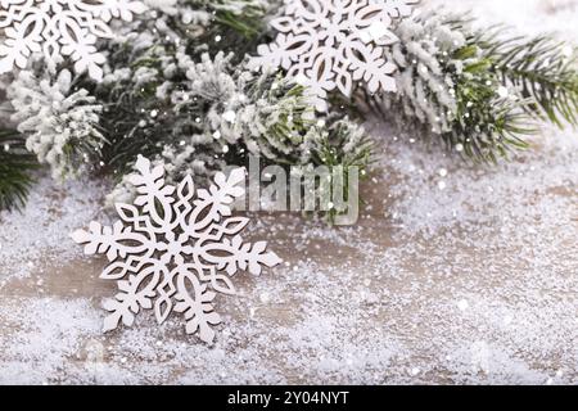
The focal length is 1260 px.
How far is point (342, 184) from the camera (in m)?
0.645
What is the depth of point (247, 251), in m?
0.648
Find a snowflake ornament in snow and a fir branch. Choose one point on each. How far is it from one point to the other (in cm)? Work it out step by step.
Snowflake ornament in snow: at (175, 249), depth ≈ 64.5 cm
Fir branch: at (477, 84), depth ≈ 65.0 cm
Difference across the image ≈ 17.8 cm
Depth difference = 65.0 − 64.5 = 0.5 cm
Total distance = √(difference across the image² + depth difference²) = √(17.8² + 0.5²) = 17.8 cm
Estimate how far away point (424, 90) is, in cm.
65.9
